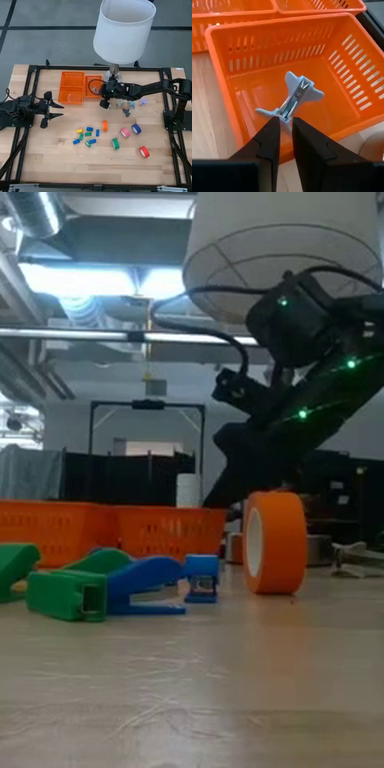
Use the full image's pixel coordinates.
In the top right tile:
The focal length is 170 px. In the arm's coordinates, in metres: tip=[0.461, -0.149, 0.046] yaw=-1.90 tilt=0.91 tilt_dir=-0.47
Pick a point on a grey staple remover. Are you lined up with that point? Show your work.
Grey staple remover: at (291, 99)
Spot straight below the gripper: (271, 147)
Error right in the picture ≈ 0.007 m
Error up in the picture ≈ 0.027 m
Picture right, in the arm's axes = (cos(yaw), sin(yaw)) = (cos(-1.90), sin(-1.90)) = (-0.323, -0.946)
Picture up, in the arm's axes = (-sin(yaw), cos(yaw)) = (0.946, -0.323)
Move = error right · picture right + error up · picture up = 0.007 · (-0.323, -0.946) + 0.027 · (0.946, -0.323) = (0.023, -0.015) m
New position = tip + move = (0.461, -0.149) + (0.023, -0.015) = (0.484, -0.164) m
Length of the move = √(0.023² + (-0.015)²) = 0.027 m
Lined up (within 0.02 m)? 0.027 ≥ 0.02, so no
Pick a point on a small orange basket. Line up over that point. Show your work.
Small orange basket: at (378, 80)
Spot straight below the gripper: (271, 147)
Error right in the picture ≈ 0.098 m
Error up in the picture ≈ 0.060 m
Picture right, in the arm's axes = (cos(yaw), sin(yaw)) = (cos(-1.90), sin(-1.90)) = (-0.323, -0.946)
Picture up, in the arm's axes = (-sin(yaw), cos(yaw)) = (0.946, -0.323)
Move = error right · picture right + error up · picture up = 0.098 · (-0.323, -0.946) + 0.060 · (0.946, -0.323) = (0.025, -0.112) m
New position = tip + move = (0.461, -0.149) + (0.025, -0.112) = (0.486, -0.261) m
Length of the move = √(0.025² + (-0.112)²) = 0.115 m
Already lined up (within 0.02 m)? 0.115 ≥ 0.02, so no
